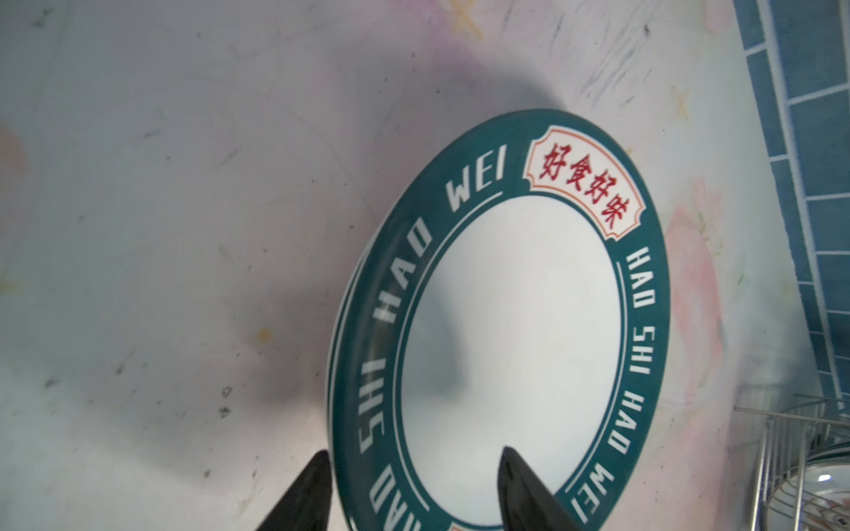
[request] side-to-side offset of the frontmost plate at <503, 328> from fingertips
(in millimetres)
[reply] 42 millimetres to the right.
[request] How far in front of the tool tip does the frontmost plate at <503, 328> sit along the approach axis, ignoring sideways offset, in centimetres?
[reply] 5.2 centimetres ahead.
